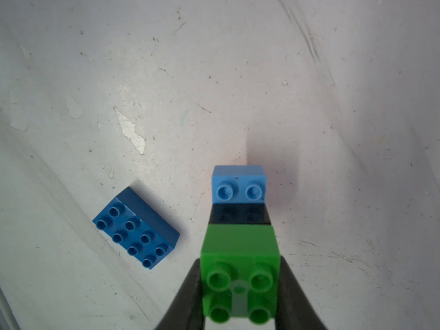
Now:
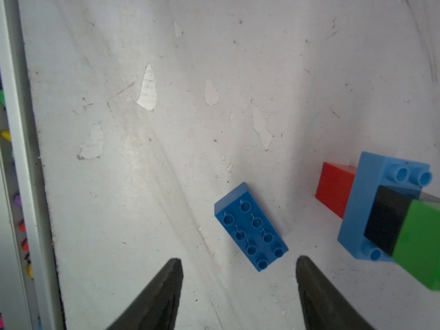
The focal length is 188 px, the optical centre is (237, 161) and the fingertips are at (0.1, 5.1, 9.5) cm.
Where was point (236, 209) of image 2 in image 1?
[107, 215]
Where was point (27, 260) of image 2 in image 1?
out of view
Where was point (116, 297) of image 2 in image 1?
[46, 292]
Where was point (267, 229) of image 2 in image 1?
[147, 230]
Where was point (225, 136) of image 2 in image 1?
[99, 146]
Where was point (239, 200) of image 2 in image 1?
[109, 206]
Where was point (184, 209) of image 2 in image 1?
[80, 215]
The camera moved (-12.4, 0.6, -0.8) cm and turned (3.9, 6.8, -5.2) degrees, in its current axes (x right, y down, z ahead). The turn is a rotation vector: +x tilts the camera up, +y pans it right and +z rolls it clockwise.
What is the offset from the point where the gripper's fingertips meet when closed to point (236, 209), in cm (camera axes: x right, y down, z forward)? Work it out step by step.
In image 1: (107, 215)
Lens distortion: small
Without the rotation = (107, 215) rotated by (-3.9, -6.8, 5.2) degrees = (62, 221)
Shift in x = 62 - 236 = -174 px
Pixels from centre = 62 - 237 = -175 px
Depth = (focal length · move right - pixels from centre · move ahead) / shift = (188 · (-12.4) - (-175) · (-0.8)) / (-174) = (-2331.2 - 140) / (-174) = -2471.2 / (-174) = 14.2 cm
Right of the camera ≈ -0.1 cm
Down from the camera ≈ 3.4 cm
From the fingertips = (right, down, depth) - fingertips = (-0.1, 3.4, 14.2) - (0.1, 5.1, 9.5) = (-0.2, -1.7, 4.7) cm
Would the fingertips close on that exact spot? no
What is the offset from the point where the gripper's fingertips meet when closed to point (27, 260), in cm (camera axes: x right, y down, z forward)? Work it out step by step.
In image 1: out of view, so can't triangulate
Depth by eye ≈ 15.7 cm
Right of the camera ≈ -17.6 cm
Down from the camera ≈ 7.8 cm
From the fingertips = (right, down, depth) - fingertips = (-17.6, 7.8, 15.7) - (0.1, 5.1, 9.5) = (-17.7, 2.7, 6.2) cm
Would the fingertips close on that exact spot? no
